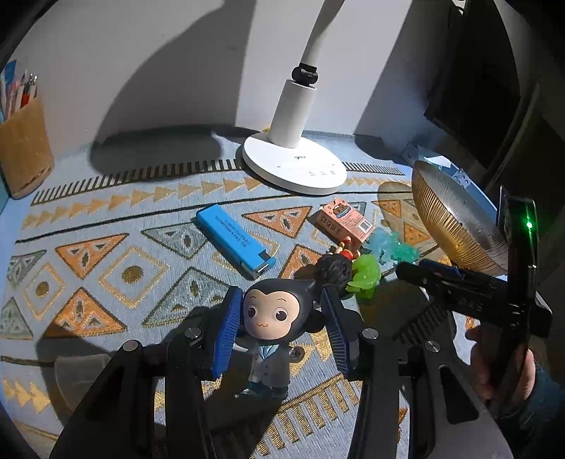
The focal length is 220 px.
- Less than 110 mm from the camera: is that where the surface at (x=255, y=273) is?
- Nope.
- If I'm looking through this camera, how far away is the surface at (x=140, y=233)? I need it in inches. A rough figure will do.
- Around 6 in.
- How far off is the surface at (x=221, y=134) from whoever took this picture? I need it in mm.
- Around 316 mm.
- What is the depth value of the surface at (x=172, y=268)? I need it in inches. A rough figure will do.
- Around 6 in.
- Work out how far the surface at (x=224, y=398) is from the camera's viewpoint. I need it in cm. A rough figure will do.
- Around 10 cm.
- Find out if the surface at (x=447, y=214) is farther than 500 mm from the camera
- Nope.
